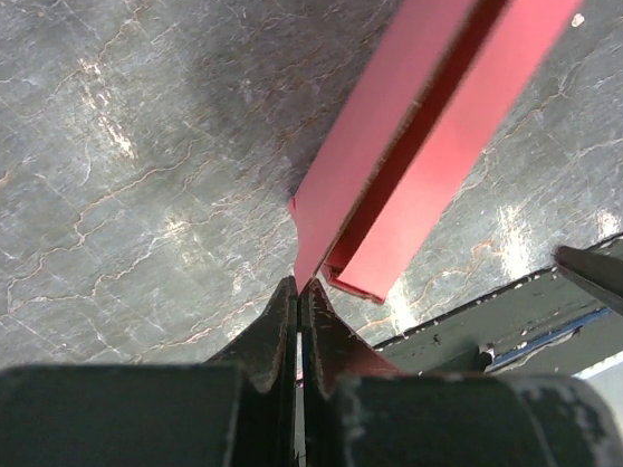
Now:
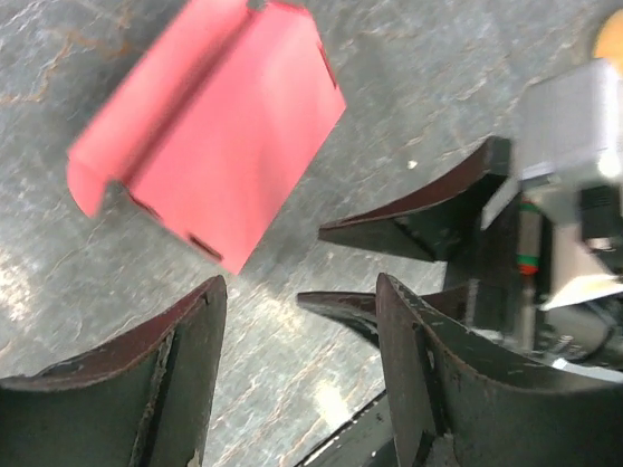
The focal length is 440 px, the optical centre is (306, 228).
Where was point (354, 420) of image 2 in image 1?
[406, 336]
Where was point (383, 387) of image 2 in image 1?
[450, 307]
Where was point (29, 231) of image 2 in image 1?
[21, 33]
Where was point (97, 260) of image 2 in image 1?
[110, 88]
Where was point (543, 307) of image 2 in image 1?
out of view
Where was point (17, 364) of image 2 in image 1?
[17, 200]
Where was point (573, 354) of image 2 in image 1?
out of view
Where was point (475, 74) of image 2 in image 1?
out of view
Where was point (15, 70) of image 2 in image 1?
out of view
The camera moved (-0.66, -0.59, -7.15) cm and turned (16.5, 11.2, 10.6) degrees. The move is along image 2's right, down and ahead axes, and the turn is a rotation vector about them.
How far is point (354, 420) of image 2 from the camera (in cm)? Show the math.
Match in image 1: (406, 336)
Lens distortion: small
Without the rotation = (406, 336) rotated by (-16.5, -11.2, -10.6) degrees = (356, 463)
Disparity in y = 463 - 420 = 43 px
Pixels from centre = 463 - 228 = 235 px
Depth = (focal length * move down - pixels from centre * move ahead) / disparity = (440 * (-0.59) - 235 * (-7.15)) / 43 = (-259.6 - (-1680.25)) / 43 = 1420.65 / 43 = 33.0 cm
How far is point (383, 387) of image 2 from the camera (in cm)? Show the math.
Match in image 1: (450, 307)
Lens distortion: small
Without the rotation = (450, 307) rotated by (-16.5, -11.2, -10.6) degrees = (392, 419)
Disparity in y = 419 - 387 = 32 px
Pixels from centre = 419 - 228 = 191 px
Depth = (focal length * move down - pixels from centre * move ahead) / disparity = (440 * (-0.59) - 191 * (-7.15)) / 32 = (-259.6 - (-1365.65)) / 32 = 1106.05 / 32 = 34.6 cm
